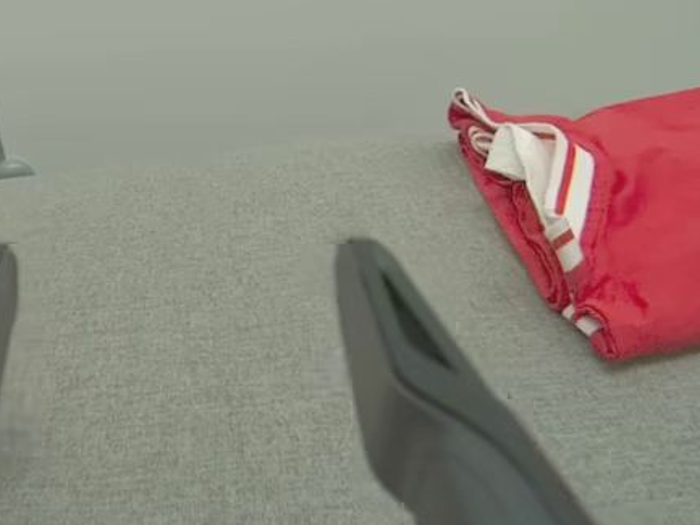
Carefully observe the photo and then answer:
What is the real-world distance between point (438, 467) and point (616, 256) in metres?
0.255

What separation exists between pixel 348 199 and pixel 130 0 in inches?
16.62

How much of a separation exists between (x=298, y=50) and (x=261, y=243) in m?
0.453

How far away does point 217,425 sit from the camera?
0.273m

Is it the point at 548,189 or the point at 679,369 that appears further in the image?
the point at 548,189

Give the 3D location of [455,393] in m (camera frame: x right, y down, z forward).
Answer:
(0.010, 0.013, 0.088)

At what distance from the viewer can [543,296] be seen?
1.084 ft

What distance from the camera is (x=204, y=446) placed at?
0.266 m

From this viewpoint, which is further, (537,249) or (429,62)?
(429,62)

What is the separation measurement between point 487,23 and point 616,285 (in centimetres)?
55.1

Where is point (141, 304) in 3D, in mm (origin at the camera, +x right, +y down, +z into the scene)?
(-85, 19, 328)

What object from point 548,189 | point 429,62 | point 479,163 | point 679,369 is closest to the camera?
point 679,369

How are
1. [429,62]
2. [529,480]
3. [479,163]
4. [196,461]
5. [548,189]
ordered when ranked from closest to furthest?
[529,480] < [196,461] < [548,189] < [479,163] < [429,62]

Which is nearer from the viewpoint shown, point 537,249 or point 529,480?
point 529,480

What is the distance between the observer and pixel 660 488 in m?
0.261

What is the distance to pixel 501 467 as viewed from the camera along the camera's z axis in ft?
0.265

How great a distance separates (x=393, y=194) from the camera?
411 millimetres

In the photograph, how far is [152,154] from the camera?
0.801 m

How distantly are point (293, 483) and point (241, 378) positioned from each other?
0.050m

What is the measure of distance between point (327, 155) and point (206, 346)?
18.4 centimetres

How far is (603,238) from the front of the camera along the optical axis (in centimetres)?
32.9

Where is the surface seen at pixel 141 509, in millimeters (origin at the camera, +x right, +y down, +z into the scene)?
(-63, 76, 244)

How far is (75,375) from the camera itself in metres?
0.290
